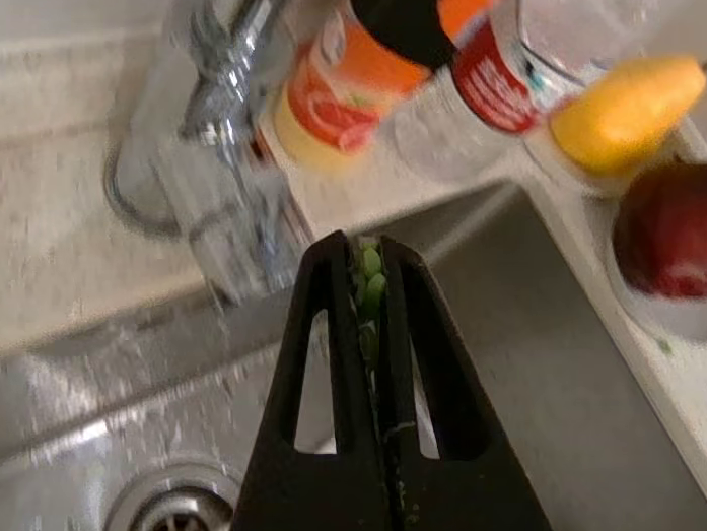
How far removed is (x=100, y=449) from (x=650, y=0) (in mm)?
396

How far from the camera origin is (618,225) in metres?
0.439

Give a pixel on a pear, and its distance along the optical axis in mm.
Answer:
(623, 111), 425 mm

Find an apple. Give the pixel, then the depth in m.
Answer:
(679, 226), 0.409 m

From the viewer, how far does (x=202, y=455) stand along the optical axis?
452mm

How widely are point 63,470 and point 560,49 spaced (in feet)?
1.226

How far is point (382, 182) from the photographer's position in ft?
1.205

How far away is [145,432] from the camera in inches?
17.22

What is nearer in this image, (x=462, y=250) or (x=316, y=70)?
(x=316, y=70)

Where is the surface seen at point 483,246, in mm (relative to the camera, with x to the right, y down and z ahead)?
(91, -13, 475)

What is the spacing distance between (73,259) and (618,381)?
0.348m

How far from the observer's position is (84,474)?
409 millimetres

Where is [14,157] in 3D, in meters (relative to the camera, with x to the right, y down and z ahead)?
(-0.151, -0.048, 0.283)

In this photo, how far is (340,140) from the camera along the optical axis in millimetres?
327

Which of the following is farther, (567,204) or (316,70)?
(567,204)

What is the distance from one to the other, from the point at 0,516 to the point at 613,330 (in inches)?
15.84

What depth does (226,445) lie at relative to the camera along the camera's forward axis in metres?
0.464

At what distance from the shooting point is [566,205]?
1.466 ft
